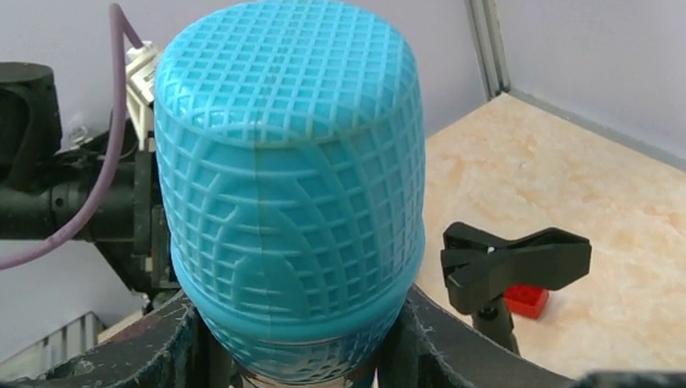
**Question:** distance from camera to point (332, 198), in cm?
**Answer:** 6.9 cm

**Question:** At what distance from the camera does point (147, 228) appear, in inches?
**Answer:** 12.7 in

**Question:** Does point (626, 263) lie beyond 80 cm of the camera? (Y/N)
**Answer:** N

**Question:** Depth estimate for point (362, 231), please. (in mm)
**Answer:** 74 mm

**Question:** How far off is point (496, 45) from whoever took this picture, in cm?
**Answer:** 81.5 cm

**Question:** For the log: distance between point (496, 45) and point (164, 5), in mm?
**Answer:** 492 mm

